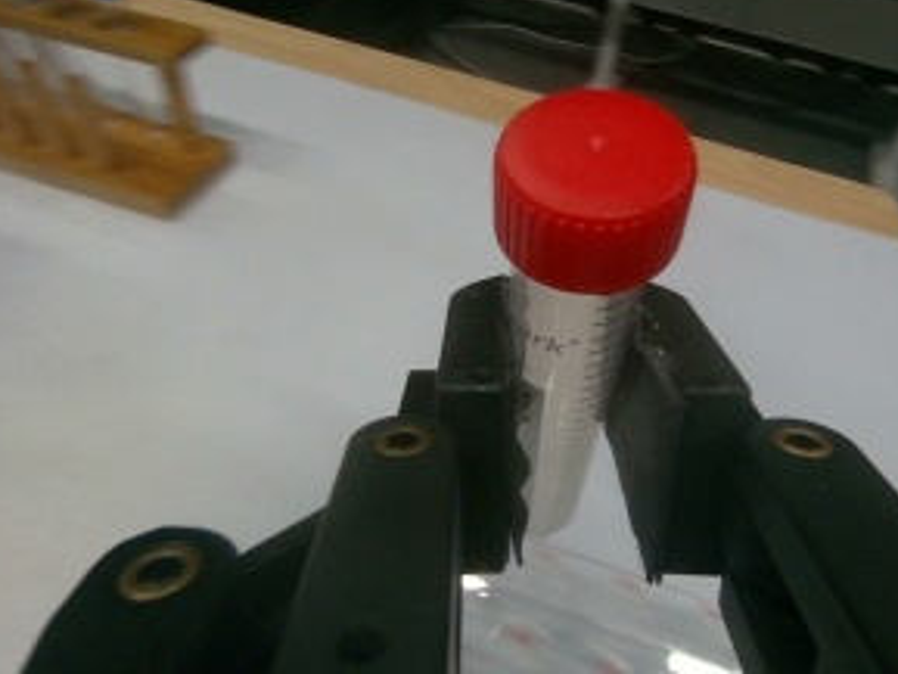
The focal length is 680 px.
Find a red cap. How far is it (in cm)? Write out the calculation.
Location: (595, 169)
Opposite edges: (595, 91), (595, 293)
Apparent size = 293 - 91 = 202 px
Real size: about 1.8 cm
Depth = focal length * real size / apparent size = 680 * 1.8 / 202 = 6.1 cm
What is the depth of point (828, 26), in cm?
155.0
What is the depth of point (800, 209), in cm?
48.0
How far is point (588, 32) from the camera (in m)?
2.11
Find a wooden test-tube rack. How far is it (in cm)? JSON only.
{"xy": [4, 119], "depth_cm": 37.7}
